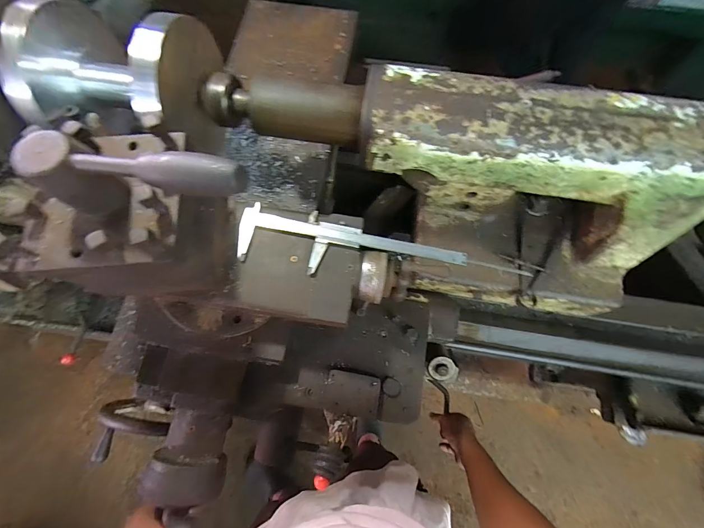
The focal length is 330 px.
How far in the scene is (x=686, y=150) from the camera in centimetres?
32.7

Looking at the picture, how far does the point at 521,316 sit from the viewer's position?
0.56 m

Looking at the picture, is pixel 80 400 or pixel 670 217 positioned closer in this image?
pixel 670 217

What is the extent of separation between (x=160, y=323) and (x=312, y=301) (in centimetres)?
22.8

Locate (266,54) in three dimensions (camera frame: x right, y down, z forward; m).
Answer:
(-0.158, -0.387, 0.603)

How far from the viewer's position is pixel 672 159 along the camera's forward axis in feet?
1.07

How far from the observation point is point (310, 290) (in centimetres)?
40.1

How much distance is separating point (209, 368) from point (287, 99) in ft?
1.20

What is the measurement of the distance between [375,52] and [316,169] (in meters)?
1.26

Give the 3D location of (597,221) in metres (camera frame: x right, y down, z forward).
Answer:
(0.339, -0.059, 0.450)

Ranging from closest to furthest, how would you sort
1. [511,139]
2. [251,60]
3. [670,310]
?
[511,139]
[251,60]
[670,310]

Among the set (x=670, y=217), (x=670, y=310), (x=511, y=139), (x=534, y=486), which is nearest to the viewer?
(x=511, y=139)

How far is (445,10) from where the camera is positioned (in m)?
1.34

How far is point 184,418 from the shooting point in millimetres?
456

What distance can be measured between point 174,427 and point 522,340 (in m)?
0.56

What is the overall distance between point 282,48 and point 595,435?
64.95 inches

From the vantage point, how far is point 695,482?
1180 mm

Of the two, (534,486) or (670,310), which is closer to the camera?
(670,310)

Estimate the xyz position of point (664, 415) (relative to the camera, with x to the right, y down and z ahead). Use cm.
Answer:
(84.1, 40.8, 87.7)

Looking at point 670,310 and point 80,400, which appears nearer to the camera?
point 670,310

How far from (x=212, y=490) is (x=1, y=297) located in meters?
0.64

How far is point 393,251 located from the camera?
1.356 feet

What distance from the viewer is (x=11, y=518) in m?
1.26
